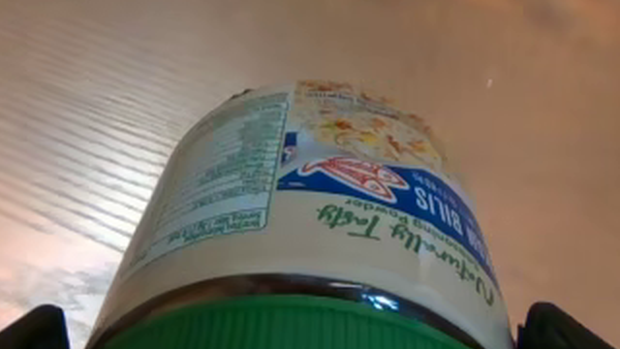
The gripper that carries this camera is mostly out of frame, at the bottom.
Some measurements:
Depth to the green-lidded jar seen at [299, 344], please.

The camera is 2.7 in from the green-lidded jar seen at [299, 344].

